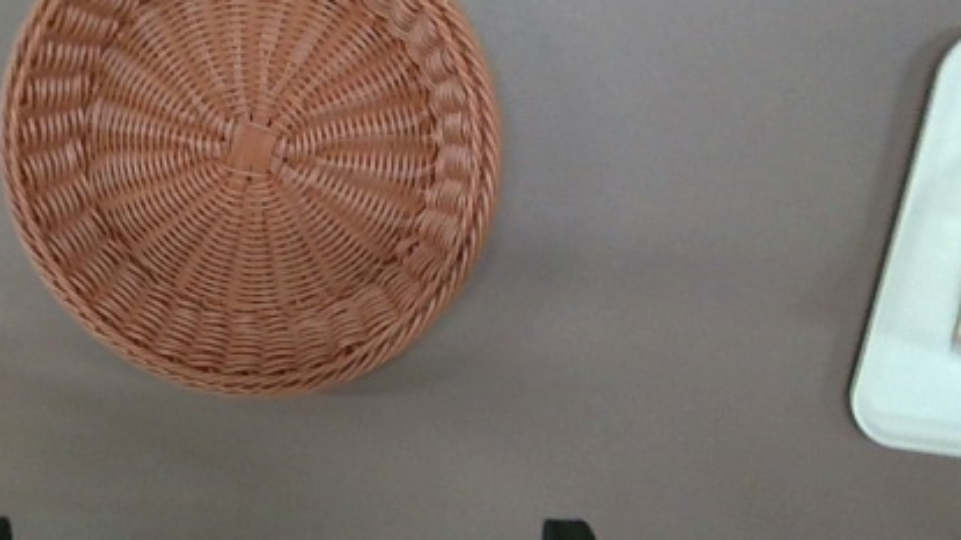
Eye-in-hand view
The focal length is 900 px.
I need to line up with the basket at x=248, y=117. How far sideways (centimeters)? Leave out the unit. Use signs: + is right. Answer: -4.9
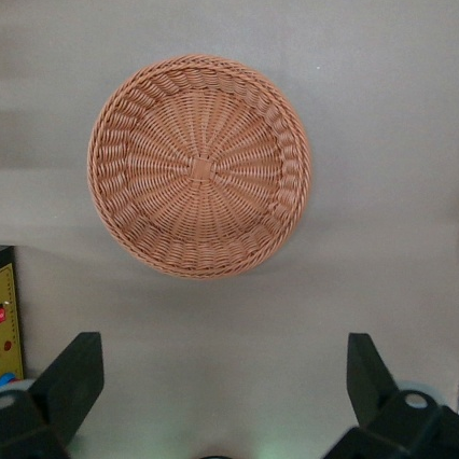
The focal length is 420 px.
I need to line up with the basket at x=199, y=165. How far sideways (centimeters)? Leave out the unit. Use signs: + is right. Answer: -6.9
